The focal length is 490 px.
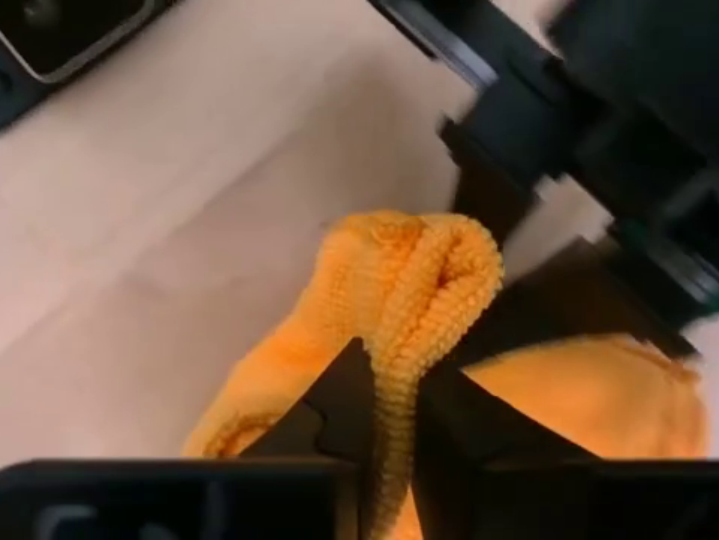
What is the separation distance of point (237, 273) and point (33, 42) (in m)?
0.084

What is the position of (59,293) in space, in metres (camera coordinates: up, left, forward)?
(-0.007, 0.092, 0.145)

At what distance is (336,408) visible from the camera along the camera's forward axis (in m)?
0.071

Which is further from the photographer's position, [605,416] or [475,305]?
[605,416]

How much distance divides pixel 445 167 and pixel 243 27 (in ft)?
0.280

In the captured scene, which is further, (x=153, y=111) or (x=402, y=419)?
(x=153, y=111)

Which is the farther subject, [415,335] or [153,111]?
[153,111]

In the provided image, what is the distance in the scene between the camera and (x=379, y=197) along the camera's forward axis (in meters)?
0.171

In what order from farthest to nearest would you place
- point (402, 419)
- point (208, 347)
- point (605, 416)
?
point (208, 347)
point (605, 416)
point (402, 419)

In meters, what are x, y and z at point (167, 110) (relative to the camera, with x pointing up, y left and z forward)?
(0.052, 0.063, 0.158)

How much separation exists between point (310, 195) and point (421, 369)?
0.301 feet

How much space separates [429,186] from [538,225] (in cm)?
4.4

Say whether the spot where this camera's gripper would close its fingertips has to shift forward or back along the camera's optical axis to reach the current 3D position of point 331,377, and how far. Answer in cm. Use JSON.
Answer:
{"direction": "back", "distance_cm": 2.6}

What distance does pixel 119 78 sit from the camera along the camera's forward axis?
15.5 cm

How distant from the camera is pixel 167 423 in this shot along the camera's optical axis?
0.486 ft

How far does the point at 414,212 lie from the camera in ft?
0.566

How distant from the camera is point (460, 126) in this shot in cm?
11.4

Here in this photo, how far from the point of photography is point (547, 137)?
0.357 feet

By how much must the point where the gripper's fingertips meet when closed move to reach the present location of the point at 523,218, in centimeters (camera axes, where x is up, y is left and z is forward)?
(3.2, -3.4, 1.4)

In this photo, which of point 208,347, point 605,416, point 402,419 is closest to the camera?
point 402,419

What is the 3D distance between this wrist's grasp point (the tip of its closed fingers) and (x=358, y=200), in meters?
0.074

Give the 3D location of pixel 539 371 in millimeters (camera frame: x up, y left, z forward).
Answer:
(-26, -47, 128)

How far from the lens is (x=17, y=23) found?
4.71 inches

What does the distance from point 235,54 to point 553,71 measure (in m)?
0.106

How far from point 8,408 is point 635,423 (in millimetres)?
178

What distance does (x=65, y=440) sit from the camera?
142 millimetres

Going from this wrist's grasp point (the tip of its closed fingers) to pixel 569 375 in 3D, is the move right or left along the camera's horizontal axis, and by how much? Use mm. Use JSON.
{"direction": "right", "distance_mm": 49}
